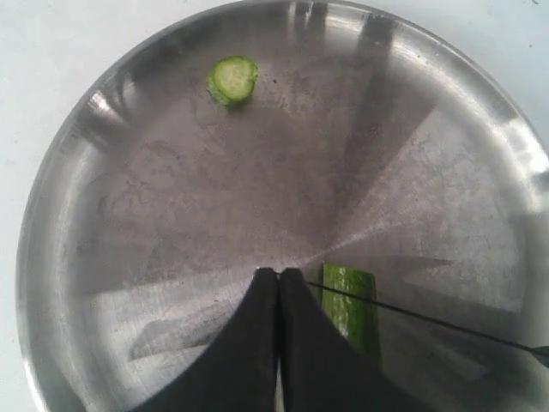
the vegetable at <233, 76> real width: 2.6 cm
